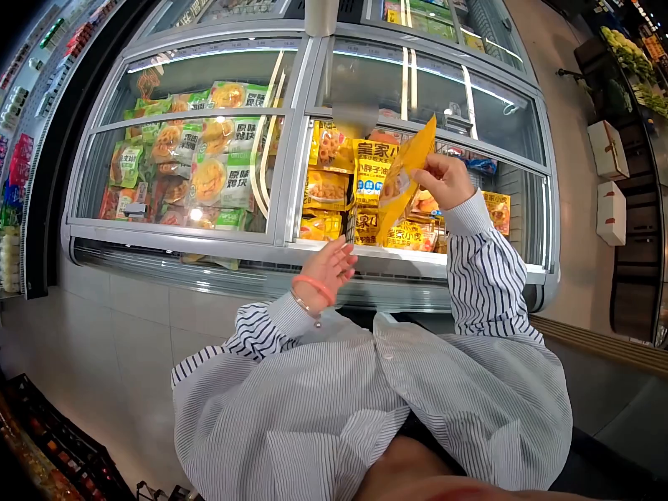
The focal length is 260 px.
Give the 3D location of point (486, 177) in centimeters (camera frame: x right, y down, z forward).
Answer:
(72.4, -35.3, 103.3)

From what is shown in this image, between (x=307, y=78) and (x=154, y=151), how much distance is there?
0.61m

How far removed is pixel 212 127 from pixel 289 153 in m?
0.39

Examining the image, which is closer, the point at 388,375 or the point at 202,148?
the point at 388,375

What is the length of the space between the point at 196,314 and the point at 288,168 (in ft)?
4.11

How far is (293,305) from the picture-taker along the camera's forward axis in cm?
34.8

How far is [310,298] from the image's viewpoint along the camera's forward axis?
356mm

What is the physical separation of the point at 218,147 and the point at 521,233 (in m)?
1.14

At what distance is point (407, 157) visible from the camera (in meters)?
0.35

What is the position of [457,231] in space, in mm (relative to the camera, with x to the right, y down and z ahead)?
(173, -27, 332)

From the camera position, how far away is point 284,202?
21.01 inches

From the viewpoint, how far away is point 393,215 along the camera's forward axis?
1.140 feet

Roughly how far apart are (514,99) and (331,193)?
31.22 inches

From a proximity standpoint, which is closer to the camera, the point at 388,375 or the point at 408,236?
the point at 388,375

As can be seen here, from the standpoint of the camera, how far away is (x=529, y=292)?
0.76 m

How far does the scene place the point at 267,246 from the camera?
531 mm

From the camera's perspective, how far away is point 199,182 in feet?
2.27

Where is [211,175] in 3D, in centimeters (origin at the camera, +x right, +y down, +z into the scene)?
(-37.2, -22.4, 68.9)

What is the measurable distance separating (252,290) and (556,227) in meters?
0.97

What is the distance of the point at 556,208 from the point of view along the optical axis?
57.8cm
